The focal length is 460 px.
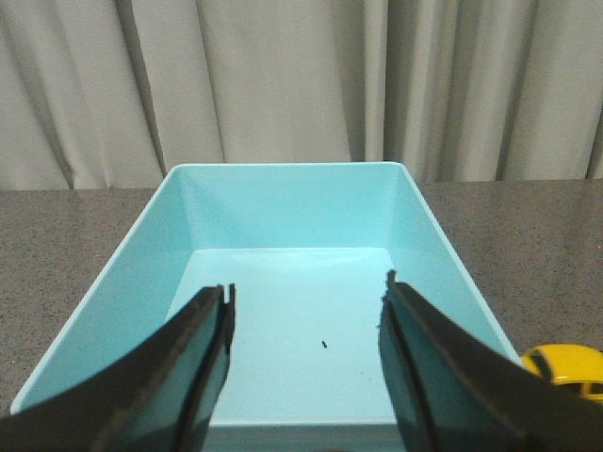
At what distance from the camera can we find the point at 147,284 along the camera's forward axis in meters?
0.371

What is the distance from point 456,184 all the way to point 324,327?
0.377 m

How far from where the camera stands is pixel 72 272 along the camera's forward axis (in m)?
0.490

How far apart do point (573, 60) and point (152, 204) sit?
22.77 inches

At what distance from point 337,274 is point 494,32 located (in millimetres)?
397

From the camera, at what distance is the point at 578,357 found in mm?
321

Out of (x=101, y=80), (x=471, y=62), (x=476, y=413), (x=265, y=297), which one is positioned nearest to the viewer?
(x=476, y=413)

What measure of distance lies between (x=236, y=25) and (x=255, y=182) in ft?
0.804

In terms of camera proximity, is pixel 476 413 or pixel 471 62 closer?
pixel 476 413

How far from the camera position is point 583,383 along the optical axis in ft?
1.002

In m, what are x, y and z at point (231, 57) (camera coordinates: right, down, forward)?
(-0.095, -0.198, 0.622)

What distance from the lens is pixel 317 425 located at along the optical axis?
19.9 centimetres

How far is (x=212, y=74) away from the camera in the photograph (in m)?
0.632

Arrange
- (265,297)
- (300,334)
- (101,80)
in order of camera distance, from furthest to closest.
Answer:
(101,80) → (265,297) → (300,334)

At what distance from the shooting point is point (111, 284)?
0.307m

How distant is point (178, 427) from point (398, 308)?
0.051 metres

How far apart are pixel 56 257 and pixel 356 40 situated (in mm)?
457

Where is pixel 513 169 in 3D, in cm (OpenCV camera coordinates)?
(32.9, -5.6, 72.3)

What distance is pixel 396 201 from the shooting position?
0.480 meters

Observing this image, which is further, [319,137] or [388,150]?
[388,150]

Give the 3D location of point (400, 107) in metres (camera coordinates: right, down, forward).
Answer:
(0.144, -0.143, 0.678)

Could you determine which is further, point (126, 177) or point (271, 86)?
point (126, 177)

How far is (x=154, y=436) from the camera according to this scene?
0.235ft
